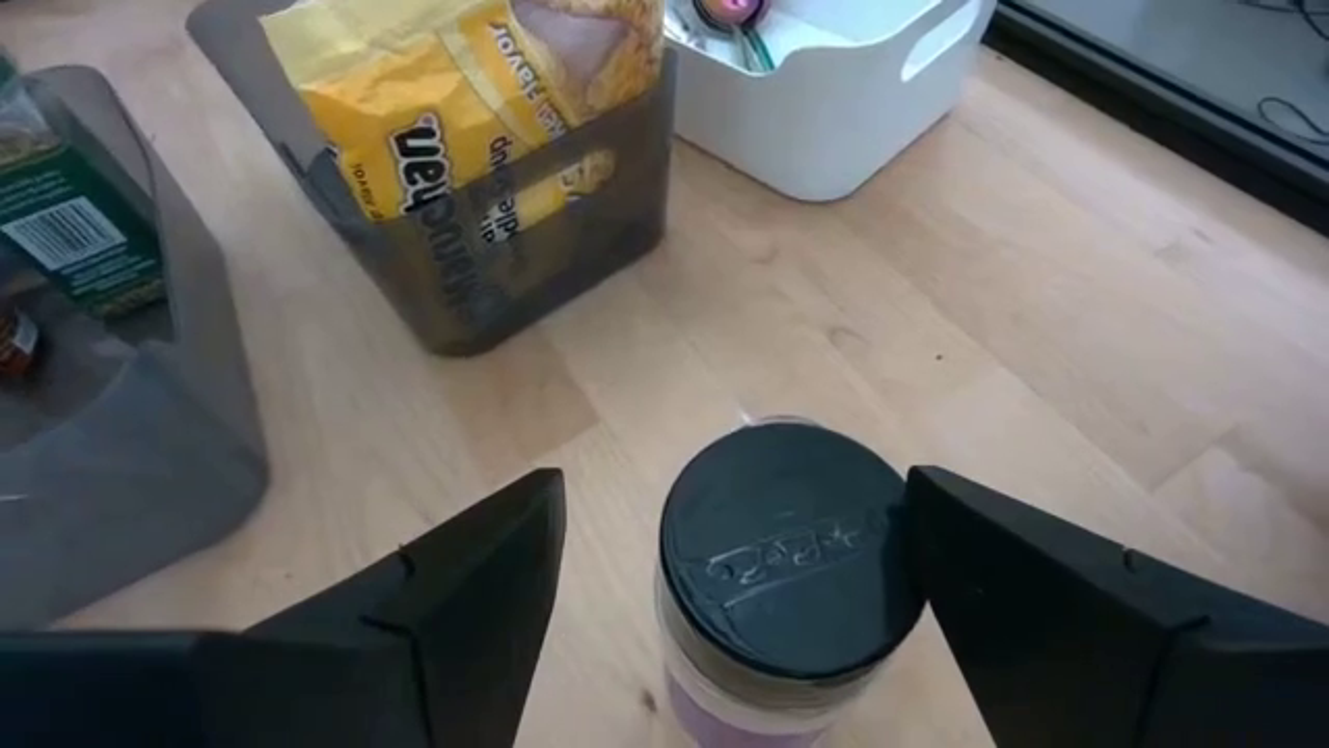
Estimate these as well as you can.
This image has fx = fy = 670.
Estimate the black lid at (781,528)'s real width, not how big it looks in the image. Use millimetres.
About 38 mm
